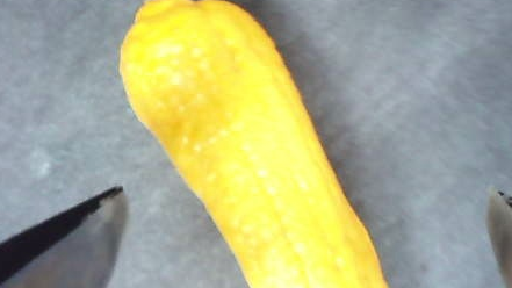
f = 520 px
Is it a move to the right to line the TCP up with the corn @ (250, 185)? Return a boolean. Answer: False
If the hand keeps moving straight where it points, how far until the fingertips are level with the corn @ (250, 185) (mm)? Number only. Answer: 11
